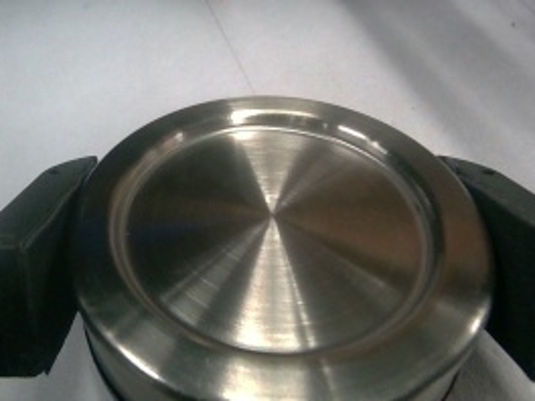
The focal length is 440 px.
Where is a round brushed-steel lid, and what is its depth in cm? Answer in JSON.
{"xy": [282, 254], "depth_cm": 7.0}
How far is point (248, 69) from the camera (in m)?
0.137
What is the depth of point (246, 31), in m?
0.145
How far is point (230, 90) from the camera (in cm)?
13.3
